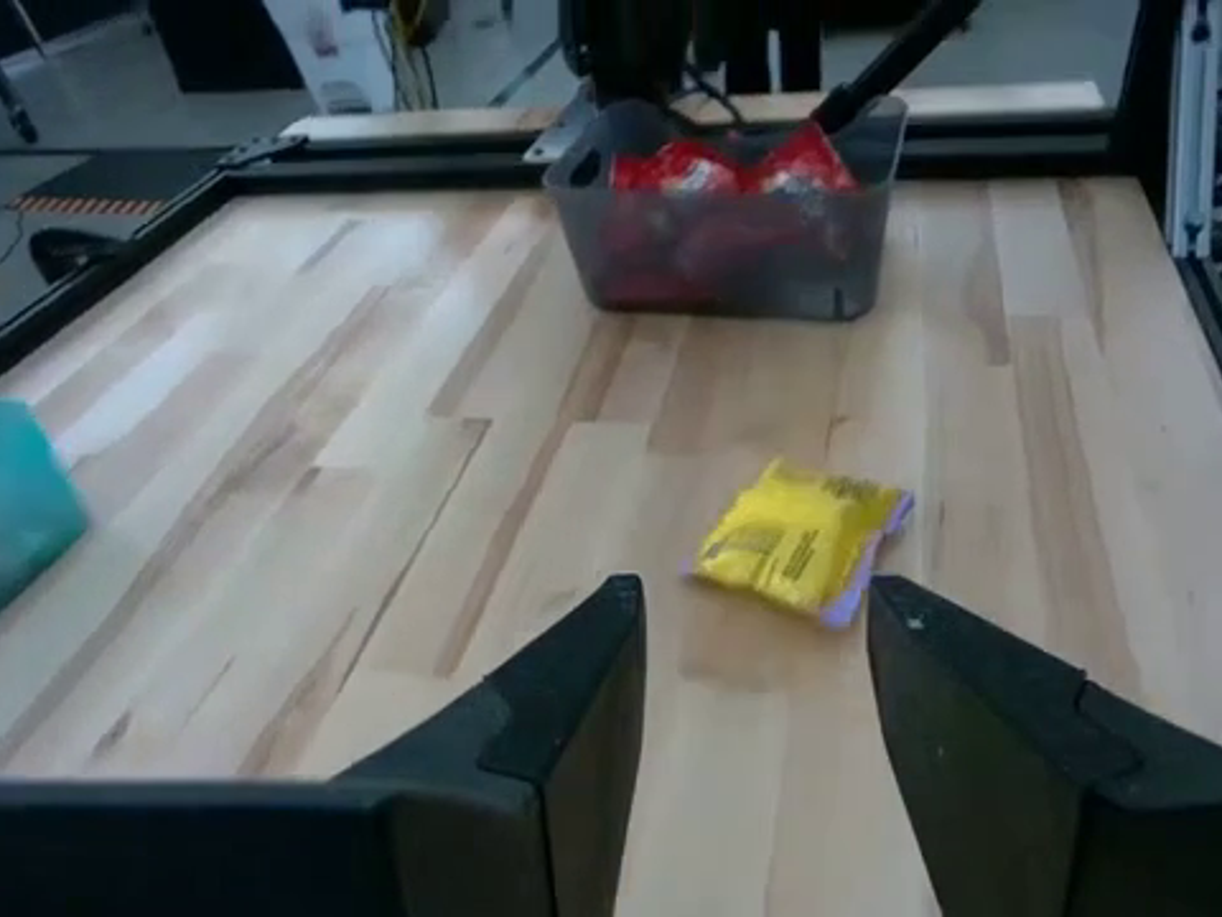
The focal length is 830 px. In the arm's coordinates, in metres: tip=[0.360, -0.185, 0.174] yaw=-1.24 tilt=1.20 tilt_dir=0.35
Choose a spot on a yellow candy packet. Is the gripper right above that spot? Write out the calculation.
Yellow candy packet: pixel (787, 548)
Where the gripper would land: below the image
Gap right in the image ≈ 0.022 m
Gap up in the image ≈ 0.156 m
Image right, in the arm's axes = (cos(yaw), sin(yaw)) = (cos(-1.24), sin(-1.24)) = (0.325, -0.946)
Image up, in the arm's axes = (-sin(yaw), cos(yaw)) = (0.946, 0.325)
Move = gap right × image right + gap up × image up = 0.022 × (0.325, -0.946) + 0.156 × (0.946, 0.325) = (0.155, 0.030) m
New position = tip + move = (0.360, -0.185) + (0.155, 0.030) = (0.515, -0.155) m
Length of the move = √(0.155² + 0.030²) = 0.158 m
Lined up (within 0.02 m)? 0.158 ≥ 0.02, so no
